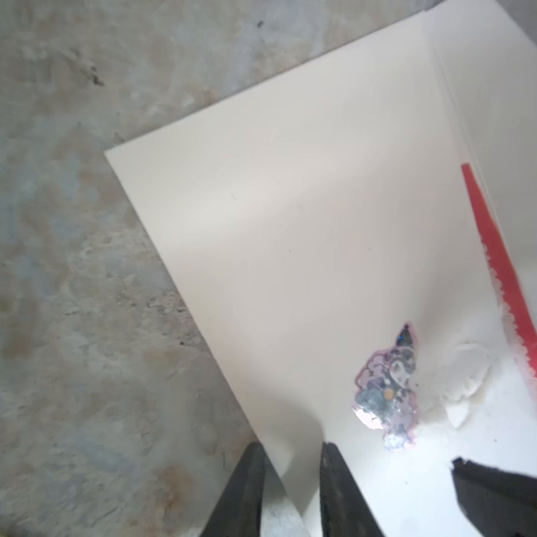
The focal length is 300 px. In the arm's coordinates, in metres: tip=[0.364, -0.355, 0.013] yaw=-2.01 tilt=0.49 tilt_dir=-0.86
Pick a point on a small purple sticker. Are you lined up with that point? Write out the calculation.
Small purple sticker: at (386, 405)
Where the gripper would land: (283, 448)
Gap right in the picture ≈ 0.038 m
Gap up in the picture ≈ 0.010 m
Picture right, in the arm's axes = (cos(yaw), sin(yaw)) = (cos(-2.01), sin(-2.01)) = (-0.425, -0.905)
Picture up, in the arm's axes = (-sin(yaw), cos(yaw)) = (0.905, -0.425)
Move = gap right × picture right + gap up × picture up = 0.038 × (-0.425, -0.905) + 0.010 × (0.905, -0.425) = (-0.007, -0.039) m
Goal = tip + move = (0.364, -0.355) + (-0.007, -0.039) = (0.357, -0.394) m
Length of the move = √((-0.007)² + (-0.039)²) = 0.040 m
Lined up (within 0.02 m)? 0.040 ≥ 0.02, so no
